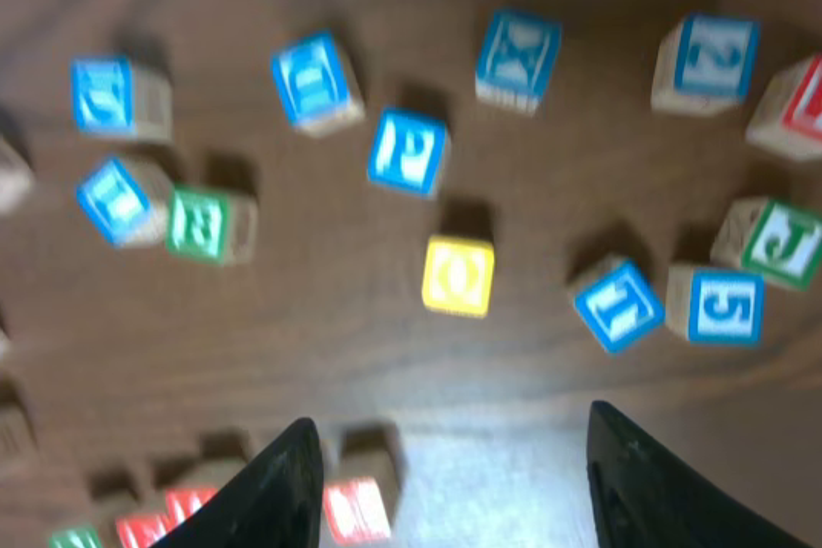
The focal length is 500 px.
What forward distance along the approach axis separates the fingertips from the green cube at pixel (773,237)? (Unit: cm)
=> approx. 12.5 cm
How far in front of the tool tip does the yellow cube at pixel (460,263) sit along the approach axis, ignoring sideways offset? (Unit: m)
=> approx. 0.133 m
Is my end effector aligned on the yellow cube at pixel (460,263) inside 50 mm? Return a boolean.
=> true
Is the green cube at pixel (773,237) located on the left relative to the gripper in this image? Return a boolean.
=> false
